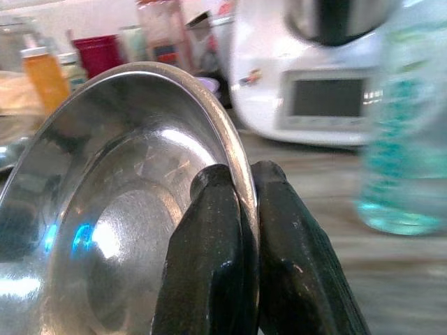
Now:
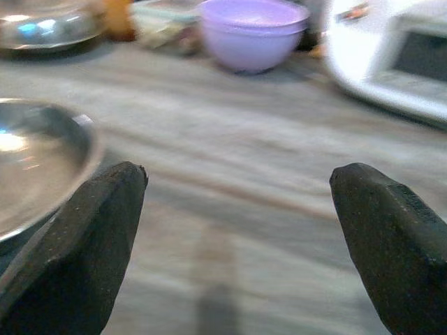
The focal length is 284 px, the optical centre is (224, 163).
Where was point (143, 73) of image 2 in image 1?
hidden
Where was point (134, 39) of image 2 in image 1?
hidden
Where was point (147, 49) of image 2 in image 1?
hidden
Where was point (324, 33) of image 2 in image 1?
[234, 97]
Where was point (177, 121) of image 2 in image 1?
hidden
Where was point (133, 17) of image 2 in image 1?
hidden
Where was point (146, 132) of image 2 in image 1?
hidden
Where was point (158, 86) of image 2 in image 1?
hidden
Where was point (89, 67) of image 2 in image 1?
hidden
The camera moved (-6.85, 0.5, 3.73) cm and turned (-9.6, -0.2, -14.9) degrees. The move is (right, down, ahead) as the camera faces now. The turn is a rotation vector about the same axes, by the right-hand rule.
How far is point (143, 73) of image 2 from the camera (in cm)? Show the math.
Match in image 1: hidden, so can't triangulate
Depth ≈ 33.9 cm
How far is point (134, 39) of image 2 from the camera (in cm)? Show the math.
Match in image 1: hidden, so can't triangulate
Depth ≈ 43.1 cm
